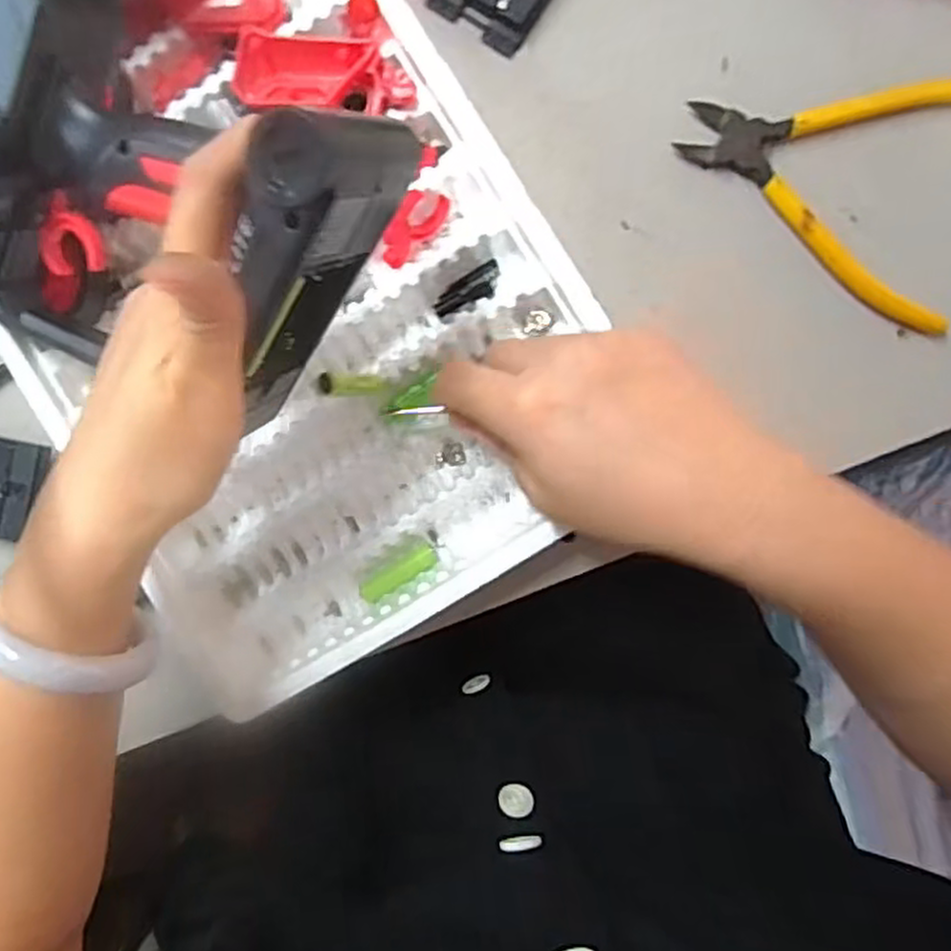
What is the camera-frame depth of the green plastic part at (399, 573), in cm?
38.7
